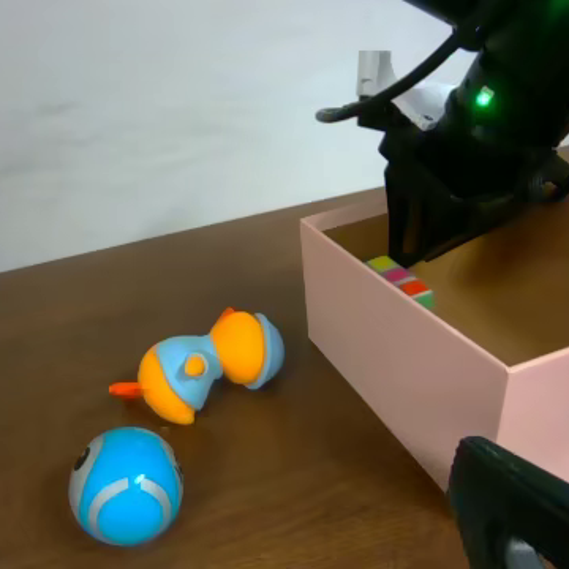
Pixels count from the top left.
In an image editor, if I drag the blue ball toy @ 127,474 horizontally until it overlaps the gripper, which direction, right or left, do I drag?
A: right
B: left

A

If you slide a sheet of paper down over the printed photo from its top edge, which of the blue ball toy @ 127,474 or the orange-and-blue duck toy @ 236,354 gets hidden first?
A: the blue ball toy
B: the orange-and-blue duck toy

B

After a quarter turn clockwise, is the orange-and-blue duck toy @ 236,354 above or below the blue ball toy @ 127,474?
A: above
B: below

B

